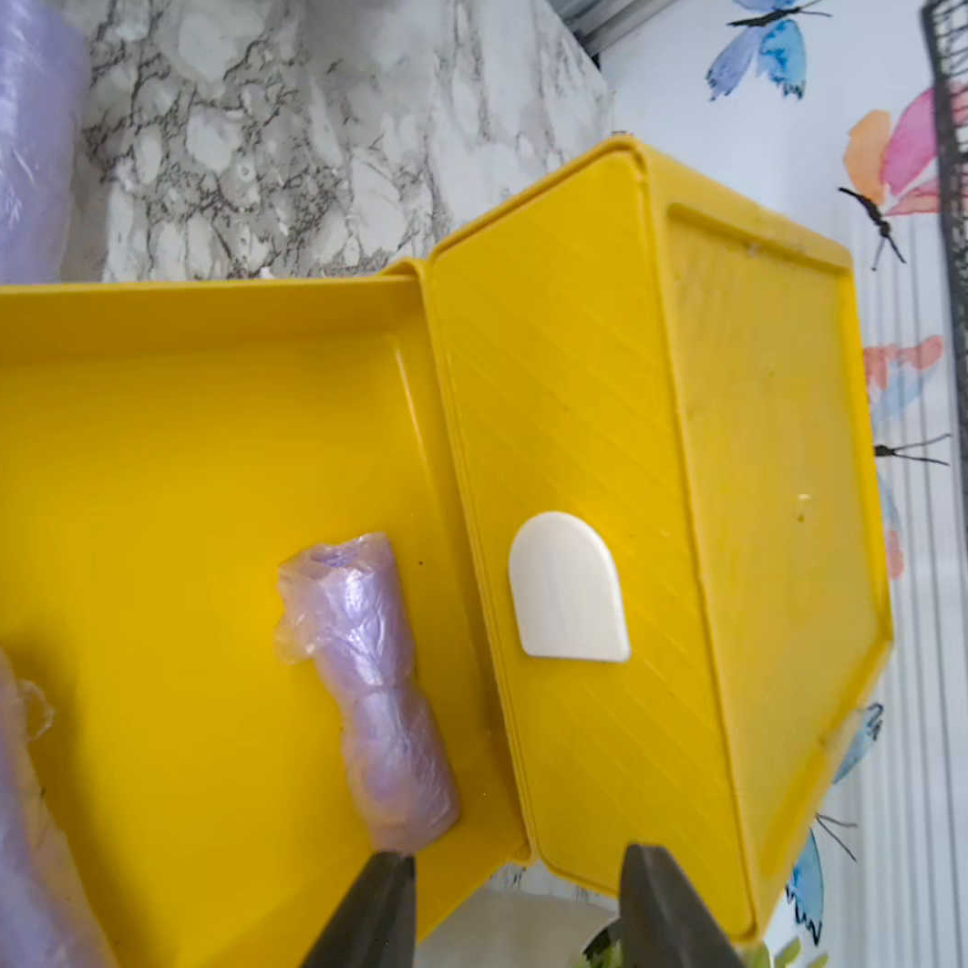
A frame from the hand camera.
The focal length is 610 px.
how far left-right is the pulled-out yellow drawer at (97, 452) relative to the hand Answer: left 119 millimeters
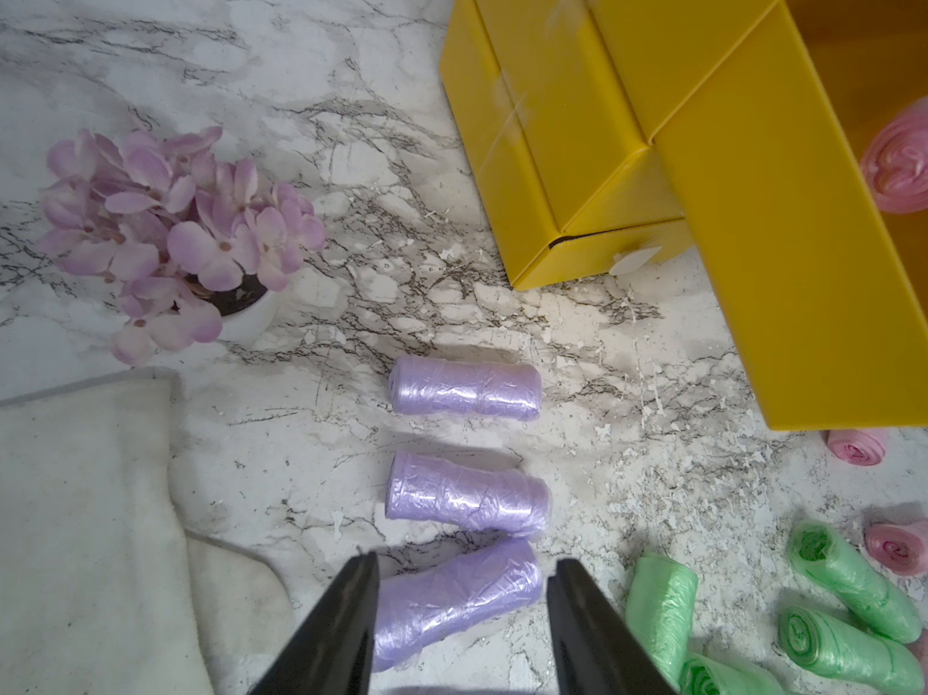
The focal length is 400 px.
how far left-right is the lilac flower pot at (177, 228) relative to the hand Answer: left 107 millimeters
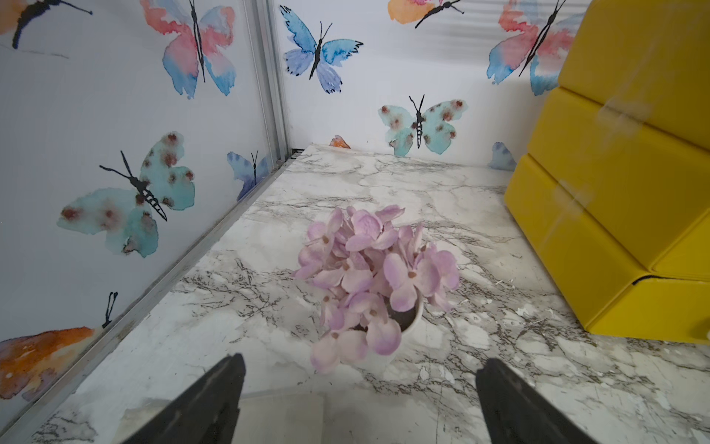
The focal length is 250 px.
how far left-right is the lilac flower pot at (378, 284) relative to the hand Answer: right 10 millimeters
